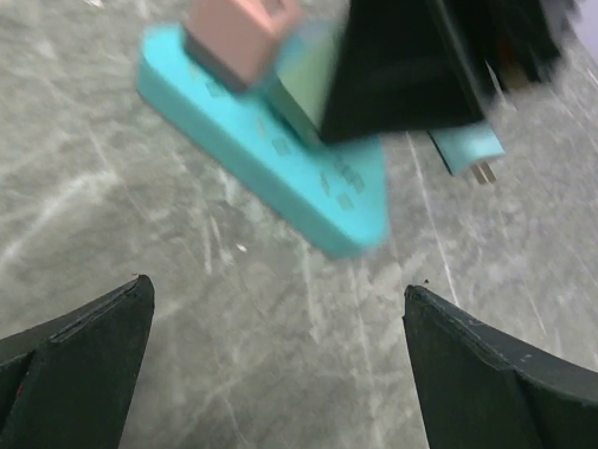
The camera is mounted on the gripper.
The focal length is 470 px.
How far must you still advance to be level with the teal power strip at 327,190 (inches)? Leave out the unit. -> 3.3
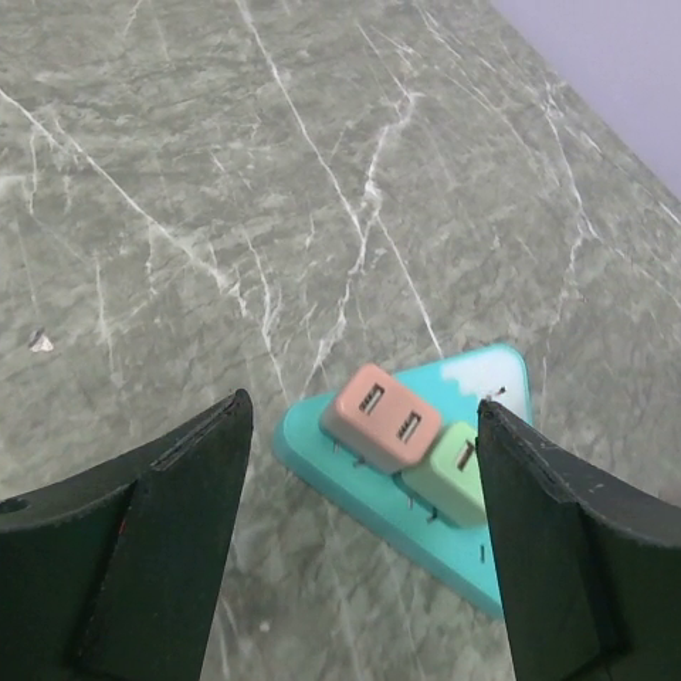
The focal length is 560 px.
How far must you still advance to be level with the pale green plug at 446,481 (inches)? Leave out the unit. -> 0.6
